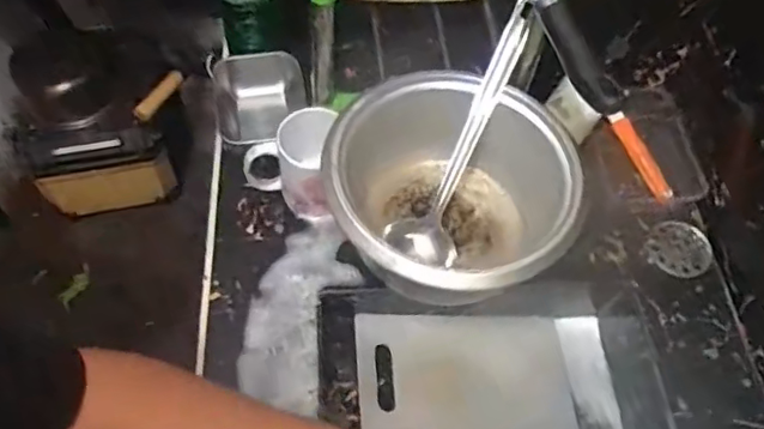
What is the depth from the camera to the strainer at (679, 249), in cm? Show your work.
Edges: (644, 248), (712, 248)
Actual size across the view ≈ 7.8 cm
Size in pixels = 712 - 644 = 68 px
Focal length ≈ 670 px
Depth = focal length × actual size / size in pixels = 670 × 7.8 / 68 = 76.9 cm
